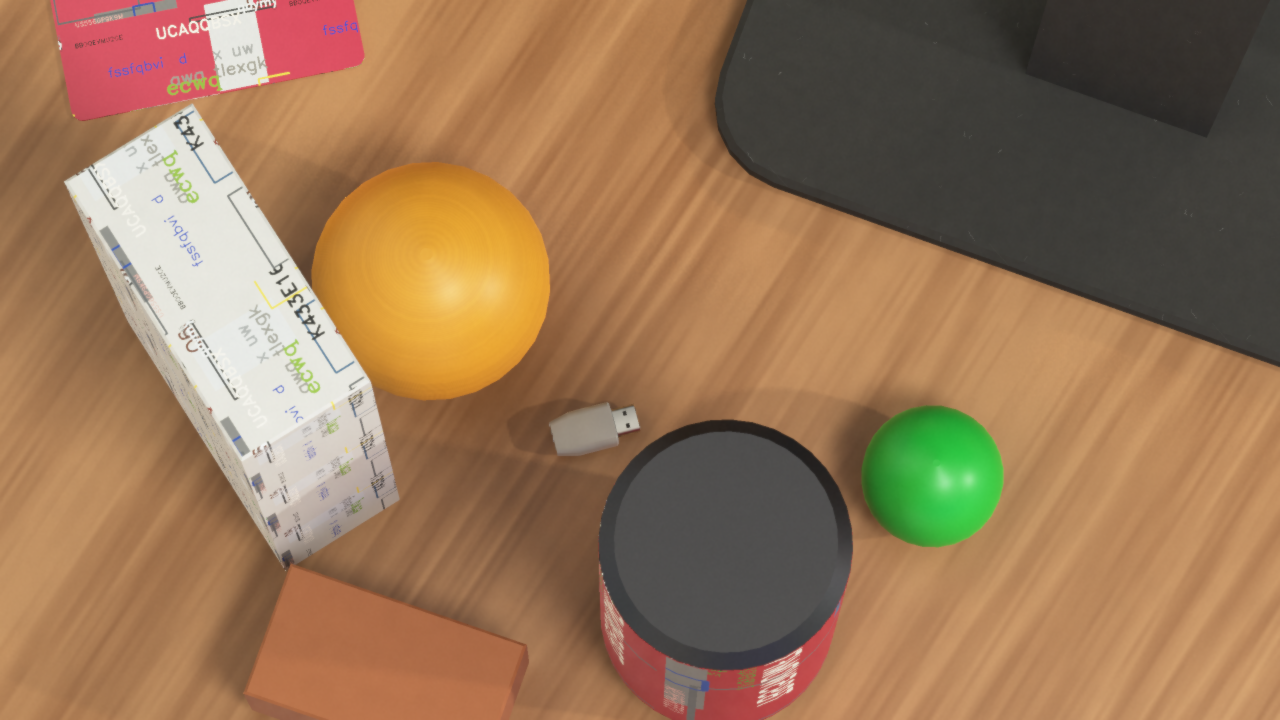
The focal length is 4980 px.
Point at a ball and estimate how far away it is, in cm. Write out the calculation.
Location: (932, 476)
Endpoints: (900, 539), (963, 413)
Size in the image = √((963 − 900)² + (539 − 413)²) = 141 px
Actual size ≈ 3.9 cm
Depth = focal length × actual size / size in the image = 4980 × 3.9 / 141 = 137.7 cm
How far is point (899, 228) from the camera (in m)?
1.42
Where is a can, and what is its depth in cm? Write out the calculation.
Location: (722, 571)
Endpoints: (599, 569), (850, 569)
Size in the image = 850 − 599 = 251 px
Actual size ≈ 6.5 cm
Depth = focal length × actual size / size in the image = 4980 × 6.5 / 251 = 129.0 cm
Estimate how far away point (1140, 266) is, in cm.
141.7
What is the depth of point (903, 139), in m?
1.43
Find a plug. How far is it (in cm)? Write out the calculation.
Location: (593, 428)
Endpoints: (553, 438), (637, 417)
Size in the image = √((637 − 553)² + (438 − 417)²) = 87 px
Actual size ≈ 2.5 cm
Depth = focal length × actual size / size in the image = 4980 × 2.5 / 87 = 143.1 cm
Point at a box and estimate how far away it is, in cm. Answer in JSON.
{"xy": [238, 335], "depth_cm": 125.1}
